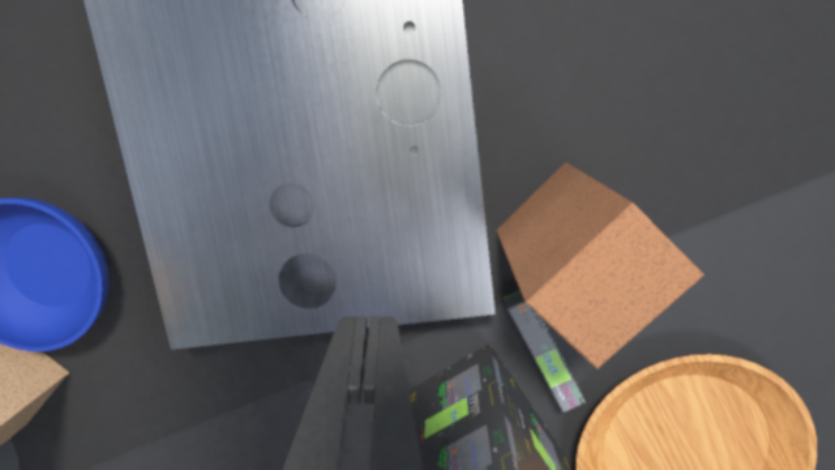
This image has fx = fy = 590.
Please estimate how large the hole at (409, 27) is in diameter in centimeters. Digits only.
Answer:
0.6
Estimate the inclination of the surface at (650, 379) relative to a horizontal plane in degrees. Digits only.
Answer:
39
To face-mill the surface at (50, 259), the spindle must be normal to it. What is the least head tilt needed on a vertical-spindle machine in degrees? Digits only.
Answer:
0
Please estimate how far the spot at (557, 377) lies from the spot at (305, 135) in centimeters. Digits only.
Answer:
18.1
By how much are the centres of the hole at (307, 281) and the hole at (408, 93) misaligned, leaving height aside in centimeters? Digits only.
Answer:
10.6
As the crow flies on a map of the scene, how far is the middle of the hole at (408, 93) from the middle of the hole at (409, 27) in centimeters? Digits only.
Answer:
2.9
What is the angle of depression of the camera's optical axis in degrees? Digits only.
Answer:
76
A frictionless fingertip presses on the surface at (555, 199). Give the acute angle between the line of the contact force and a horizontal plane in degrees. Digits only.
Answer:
0
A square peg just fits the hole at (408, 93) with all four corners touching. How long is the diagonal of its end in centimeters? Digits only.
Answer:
3.0
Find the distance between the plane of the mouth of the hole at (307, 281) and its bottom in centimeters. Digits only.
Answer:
2.3
